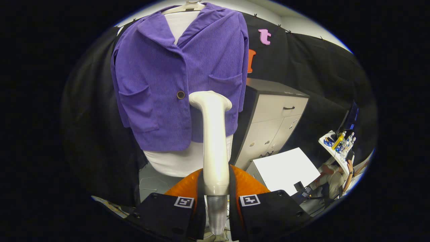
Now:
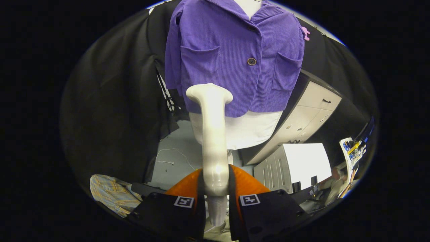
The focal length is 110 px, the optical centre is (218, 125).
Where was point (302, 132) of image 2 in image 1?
[272, 143]
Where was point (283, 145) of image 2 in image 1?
[254, 161]
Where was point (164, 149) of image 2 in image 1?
[144, 178]
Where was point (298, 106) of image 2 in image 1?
[254, 124]
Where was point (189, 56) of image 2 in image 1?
[126, 101]
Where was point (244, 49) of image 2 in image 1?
[171, 83]
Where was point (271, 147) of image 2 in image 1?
[243, 164]
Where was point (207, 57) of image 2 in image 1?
[141, 99]
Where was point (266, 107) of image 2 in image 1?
hidden
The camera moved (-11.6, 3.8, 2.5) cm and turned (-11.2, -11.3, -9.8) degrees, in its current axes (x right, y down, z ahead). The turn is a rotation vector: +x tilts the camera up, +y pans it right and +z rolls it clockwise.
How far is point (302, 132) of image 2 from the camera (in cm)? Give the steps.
In image 1: (272, 143)
Lens distortion: too large to triangulate
Estimated depth: about 66.8 cm
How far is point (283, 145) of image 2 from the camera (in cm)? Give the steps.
In image 1: (254, 161)
Lens distortion: too large to triangulate
Estimated depth: about 69.3 cm
